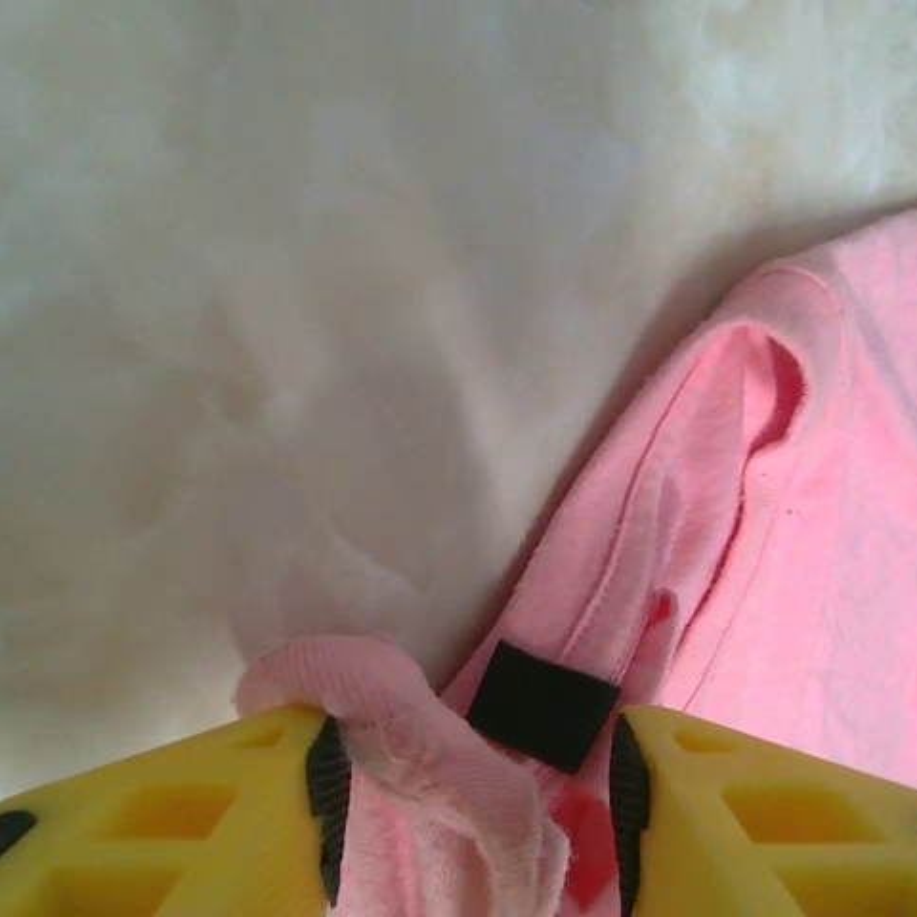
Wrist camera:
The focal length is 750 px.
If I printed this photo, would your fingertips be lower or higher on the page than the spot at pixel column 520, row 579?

lower

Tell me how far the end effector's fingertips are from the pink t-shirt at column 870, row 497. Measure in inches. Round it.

approx. 7 inches

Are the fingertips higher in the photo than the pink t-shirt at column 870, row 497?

no

